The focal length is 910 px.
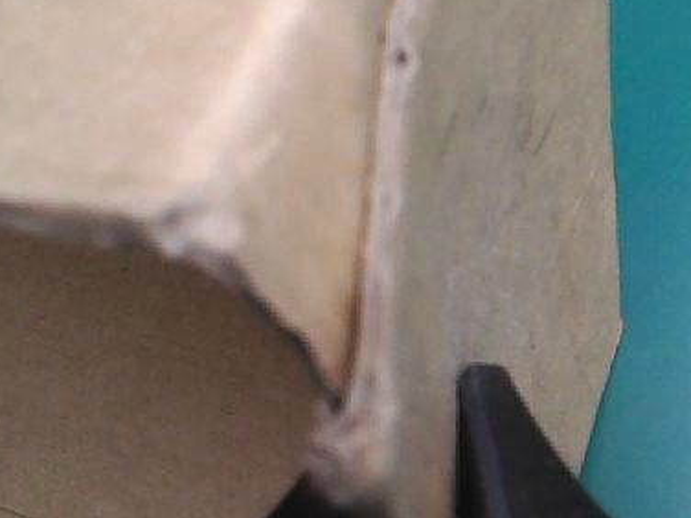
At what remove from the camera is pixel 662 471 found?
22.2cm

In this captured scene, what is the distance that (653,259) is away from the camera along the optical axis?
0.794 feet

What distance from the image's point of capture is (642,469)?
22.4cm

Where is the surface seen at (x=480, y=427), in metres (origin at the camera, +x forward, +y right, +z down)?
(0.099, 0.015, 0.018)

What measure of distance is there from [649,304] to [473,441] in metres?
0.156

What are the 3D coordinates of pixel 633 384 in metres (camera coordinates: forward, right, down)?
(0.232, 0.074, 0.032)

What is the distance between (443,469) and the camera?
9.8cm

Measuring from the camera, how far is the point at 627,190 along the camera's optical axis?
251 millimetres

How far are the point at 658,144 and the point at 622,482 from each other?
0.310 feet

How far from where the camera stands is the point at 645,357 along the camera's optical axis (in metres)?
0.233

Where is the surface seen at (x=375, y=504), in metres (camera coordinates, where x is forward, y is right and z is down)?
(0.080, 0.003, 0.021)

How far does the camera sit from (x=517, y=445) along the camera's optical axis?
0.094m

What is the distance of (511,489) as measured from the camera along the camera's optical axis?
8.7 centimetres

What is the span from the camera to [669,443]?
0.224 metres
